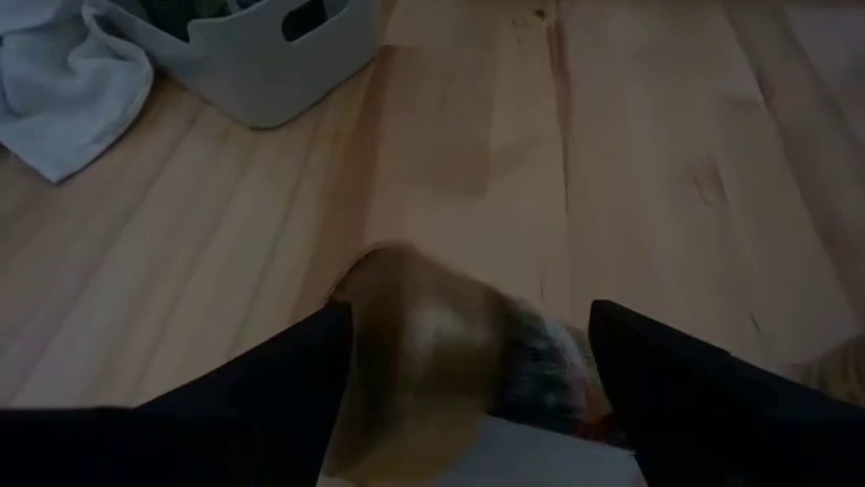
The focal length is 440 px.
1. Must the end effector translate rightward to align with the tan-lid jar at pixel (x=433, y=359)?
no
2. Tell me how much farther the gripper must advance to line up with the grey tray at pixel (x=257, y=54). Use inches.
Something like 7.4 inches.
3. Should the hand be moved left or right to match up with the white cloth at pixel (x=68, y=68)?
Hmm, left.
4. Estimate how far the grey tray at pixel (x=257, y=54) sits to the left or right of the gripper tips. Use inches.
About 4.6 inches left, I think.
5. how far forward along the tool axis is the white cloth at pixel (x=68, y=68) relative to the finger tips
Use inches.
I'd say 9.6 inches.
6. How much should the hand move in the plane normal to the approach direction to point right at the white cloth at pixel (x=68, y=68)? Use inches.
You'd move 11.0 inches left and 2.8 inches up.
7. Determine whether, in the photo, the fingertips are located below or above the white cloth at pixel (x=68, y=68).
The fingertips appear below the white cloth at pixel (x=68, y=68) in the photo.
